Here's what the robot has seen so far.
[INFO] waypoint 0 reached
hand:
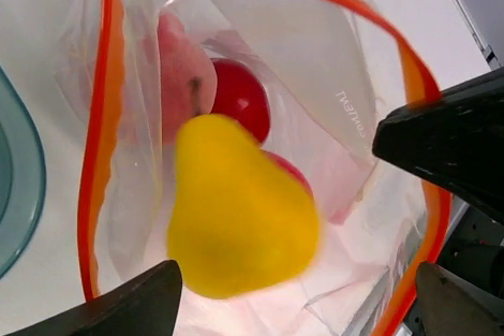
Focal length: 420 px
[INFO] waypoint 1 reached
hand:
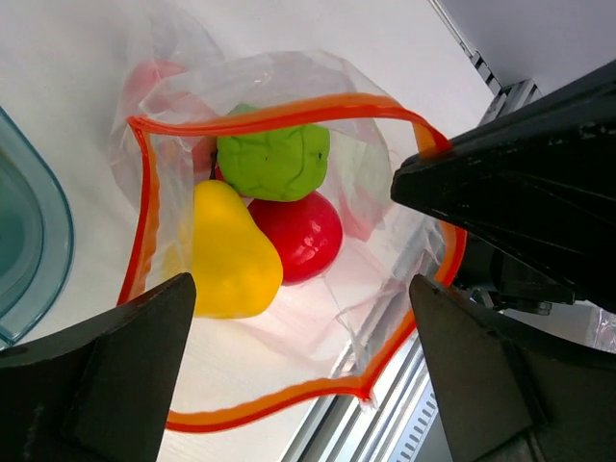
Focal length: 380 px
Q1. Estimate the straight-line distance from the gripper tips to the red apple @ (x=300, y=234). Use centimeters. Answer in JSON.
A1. {"estimate_cm": 12.1}

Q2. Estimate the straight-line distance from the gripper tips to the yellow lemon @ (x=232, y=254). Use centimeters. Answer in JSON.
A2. {"estimate_cm": 8.5}

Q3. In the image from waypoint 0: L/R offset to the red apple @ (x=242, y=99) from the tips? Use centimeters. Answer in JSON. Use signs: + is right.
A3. {"right_cm": -4.2}

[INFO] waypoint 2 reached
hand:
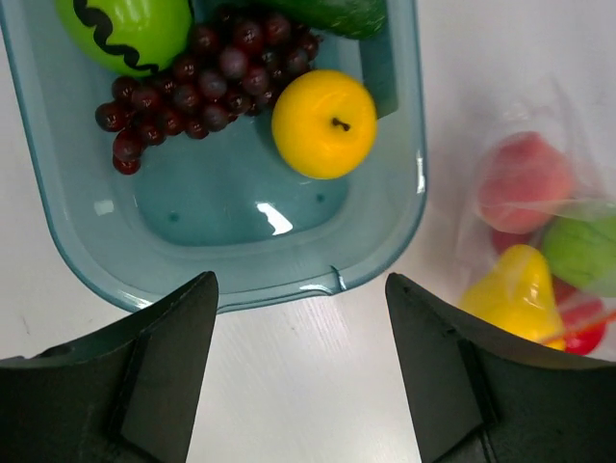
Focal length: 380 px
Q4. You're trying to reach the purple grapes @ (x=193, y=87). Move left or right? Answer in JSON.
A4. {"estimate": "left"}

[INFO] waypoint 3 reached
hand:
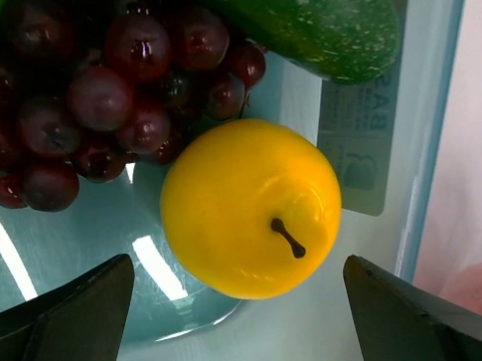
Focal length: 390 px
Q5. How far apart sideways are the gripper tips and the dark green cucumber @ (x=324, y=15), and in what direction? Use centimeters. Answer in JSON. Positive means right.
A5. {"right_cm": 2.7}

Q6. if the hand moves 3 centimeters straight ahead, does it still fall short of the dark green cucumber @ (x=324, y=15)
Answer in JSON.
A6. {"estimate": true}

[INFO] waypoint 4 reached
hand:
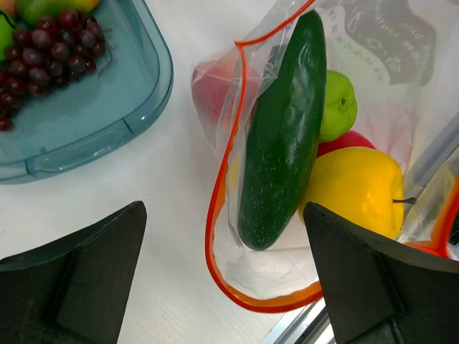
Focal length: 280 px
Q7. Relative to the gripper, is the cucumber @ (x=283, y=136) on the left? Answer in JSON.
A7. {"estimate": false}

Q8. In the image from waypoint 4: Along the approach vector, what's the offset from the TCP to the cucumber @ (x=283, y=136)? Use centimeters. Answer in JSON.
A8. {"estimate_cm": 4.7}

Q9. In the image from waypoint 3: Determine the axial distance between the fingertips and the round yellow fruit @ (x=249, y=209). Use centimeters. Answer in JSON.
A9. {"estimate_cm": 1.6}

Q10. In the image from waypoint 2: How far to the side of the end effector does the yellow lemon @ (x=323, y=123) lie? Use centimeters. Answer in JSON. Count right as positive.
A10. {"right_cm": 1.0}

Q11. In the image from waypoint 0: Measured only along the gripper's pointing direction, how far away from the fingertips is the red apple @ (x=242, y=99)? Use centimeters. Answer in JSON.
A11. {"estimate_cm": 16.1}

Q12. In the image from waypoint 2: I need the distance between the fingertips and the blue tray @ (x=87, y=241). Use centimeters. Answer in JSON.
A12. {"estimate_cm": 16.0}

